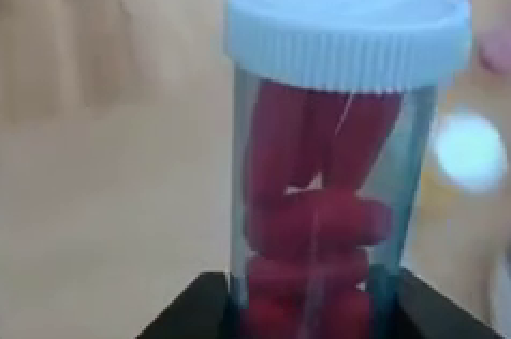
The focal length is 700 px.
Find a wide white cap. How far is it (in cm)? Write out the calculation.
Position in the image: (355, 31)
Opposite edges: (226, 23), (471, 37)
Apparent size = √((471 − 226)² + (37 − 23)²) = 245 px
Real size ≈ 2.4 cm
Distance = focal length × real size ÷ apparent size = 700 × 2.4 ÷ 245 = 6.9 cm
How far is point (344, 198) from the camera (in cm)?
7.7
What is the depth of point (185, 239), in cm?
30.4
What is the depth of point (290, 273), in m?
0.083
